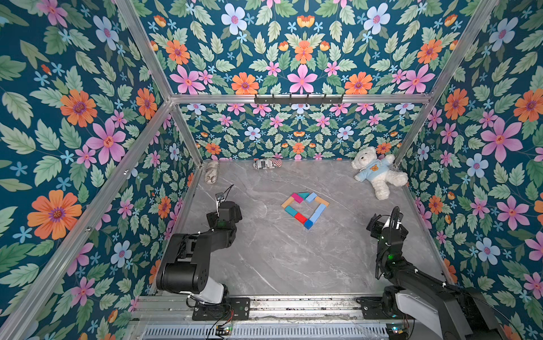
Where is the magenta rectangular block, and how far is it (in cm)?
(297, 198), 105.0 cm
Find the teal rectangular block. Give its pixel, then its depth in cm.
(289, 209), 101.7 cm
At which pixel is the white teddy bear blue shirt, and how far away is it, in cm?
(374, 168), 107.1 cm
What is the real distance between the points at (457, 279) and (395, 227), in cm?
40.3
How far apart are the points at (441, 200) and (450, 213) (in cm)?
6.8
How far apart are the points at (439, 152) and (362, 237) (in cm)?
51.2
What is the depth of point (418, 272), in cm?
57.5
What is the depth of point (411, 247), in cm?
89.5
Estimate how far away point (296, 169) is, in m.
1.190
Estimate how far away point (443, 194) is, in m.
0.912
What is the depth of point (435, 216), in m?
0.963
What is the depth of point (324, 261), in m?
0.867
